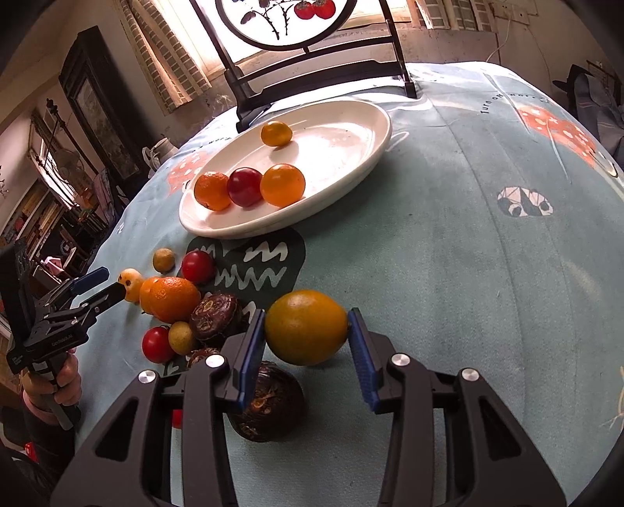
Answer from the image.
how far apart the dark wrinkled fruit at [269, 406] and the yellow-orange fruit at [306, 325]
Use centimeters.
Roughly 4.7cm
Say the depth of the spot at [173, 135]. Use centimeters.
Roughly 125.9cm
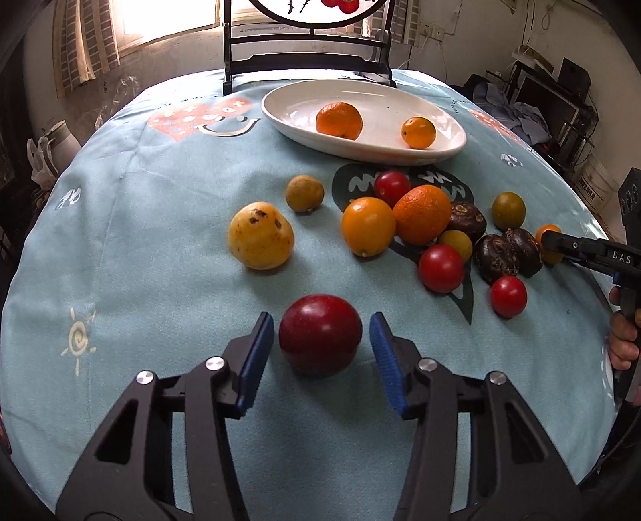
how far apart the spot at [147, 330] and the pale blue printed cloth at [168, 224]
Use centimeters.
Roughly 8.1cm
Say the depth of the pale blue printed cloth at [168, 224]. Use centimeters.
Roughly 15.7cm
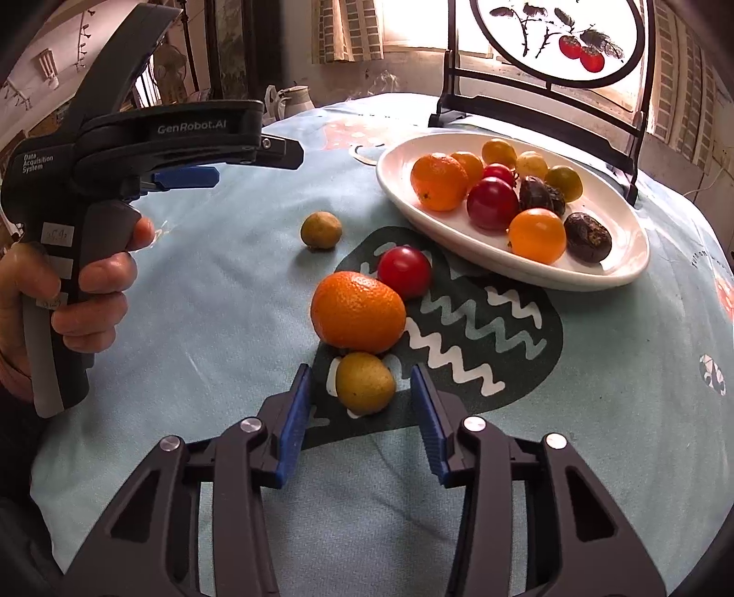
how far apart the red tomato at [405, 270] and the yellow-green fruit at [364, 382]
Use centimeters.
Roughly 6.6cm
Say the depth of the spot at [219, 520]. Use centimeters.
Roughly 4.1cm
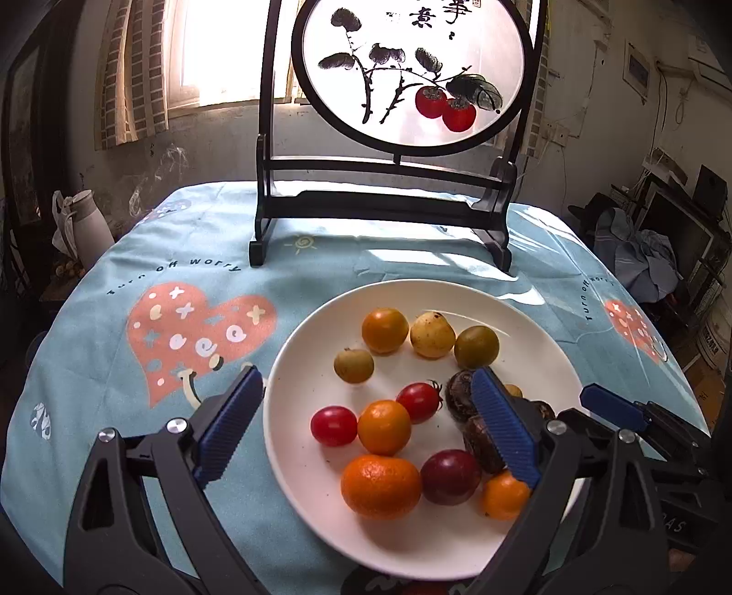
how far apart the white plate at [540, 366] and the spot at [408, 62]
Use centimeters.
Roughly 36.7cm
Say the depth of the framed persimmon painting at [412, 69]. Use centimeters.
Roughly 25.9cm
